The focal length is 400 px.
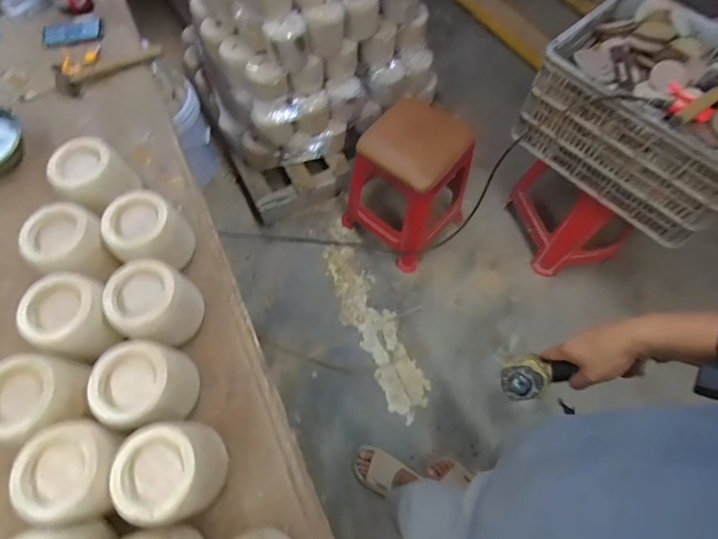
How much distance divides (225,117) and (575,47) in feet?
3.59

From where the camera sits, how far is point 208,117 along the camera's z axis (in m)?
1.51

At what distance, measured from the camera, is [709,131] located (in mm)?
867

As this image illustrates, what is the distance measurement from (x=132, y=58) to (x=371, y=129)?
0.65 metres

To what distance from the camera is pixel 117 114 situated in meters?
0.94

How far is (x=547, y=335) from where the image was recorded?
1.37 m

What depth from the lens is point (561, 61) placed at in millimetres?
916

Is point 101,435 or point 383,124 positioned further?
point 383,124

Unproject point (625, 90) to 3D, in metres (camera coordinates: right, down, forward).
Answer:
(0.587, -0.395, 0.885)

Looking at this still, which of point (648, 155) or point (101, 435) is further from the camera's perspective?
point (648, 155)

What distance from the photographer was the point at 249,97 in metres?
1.28

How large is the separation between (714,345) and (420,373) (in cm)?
95.9

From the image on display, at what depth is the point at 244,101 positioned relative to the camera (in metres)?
1.30

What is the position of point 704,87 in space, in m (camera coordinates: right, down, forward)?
(0.740, -0.390, 0.859)

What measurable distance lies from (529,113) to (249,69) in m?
0.81

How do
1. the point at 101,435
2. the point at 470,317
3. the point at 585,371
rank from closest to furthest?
the point at 585,371, the point at 101,435, the point at 470,317

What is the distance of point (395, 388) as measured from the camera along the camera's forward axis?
131.7 centimetres

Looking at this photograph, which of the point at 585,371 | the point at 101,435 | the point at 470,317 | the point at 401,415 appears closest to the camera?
the point at 585,371

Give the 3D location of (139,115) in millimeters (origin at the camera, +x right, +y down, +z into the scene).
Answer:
(-515, -361, 941)

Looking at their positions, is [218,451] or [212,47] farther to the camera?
[212,47]

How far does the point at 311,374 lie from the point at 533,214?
928 millimetres

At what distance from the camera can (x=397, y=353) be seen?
1363 mm

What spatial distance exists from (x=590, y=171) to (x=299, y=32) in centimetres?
90.4
